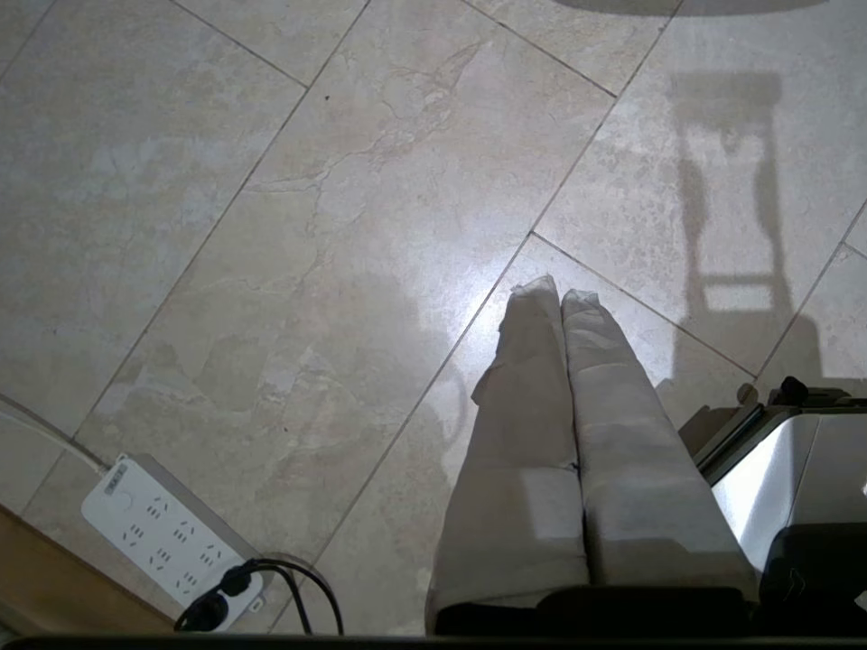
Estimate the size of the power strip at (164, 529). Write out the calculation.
Actual size ≈ 18.3 cm
Edge pixels: (105, 476), (220, 579)
Size in pixels = √((220 − 105)² + (579 − 476)²) = 154 px
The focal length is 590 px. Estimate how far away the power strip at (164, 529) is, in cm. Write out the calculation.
Distance = focal length × actual size / size in pixels = 590 × 18.3 / 154 = 70.1 cm
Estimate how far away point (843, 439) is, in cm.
46.6
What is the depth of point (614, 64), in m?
0.741
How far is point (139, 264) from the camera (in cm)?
72.3
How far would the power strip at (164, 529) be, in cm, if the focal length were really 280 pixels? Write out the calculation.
Distance = focal length × actual size / size in pixels = 280 × 18.3 / 154 = 33.3 cm
